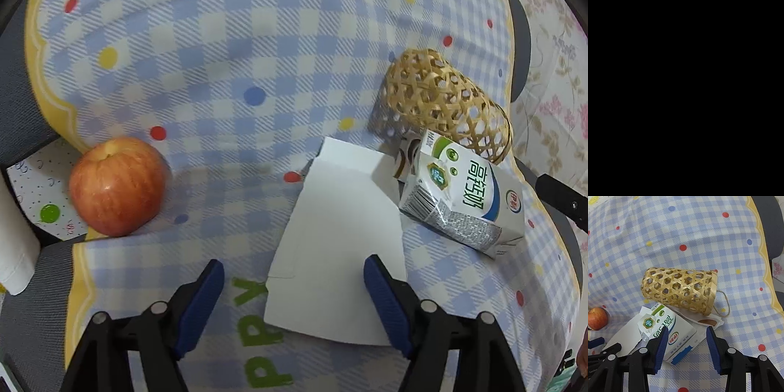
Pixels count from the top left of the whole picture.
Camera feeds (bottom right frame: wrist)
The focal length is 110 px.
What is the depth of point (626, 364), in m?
0.06
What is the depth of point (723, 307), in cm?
24.1
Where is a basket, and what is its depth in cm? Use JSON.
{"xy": [680, 290], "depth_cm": 17.8}
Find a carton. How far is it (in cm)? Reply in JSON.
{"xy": [674, 337], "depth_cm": 14.8}
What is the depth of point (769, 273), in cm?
22.0
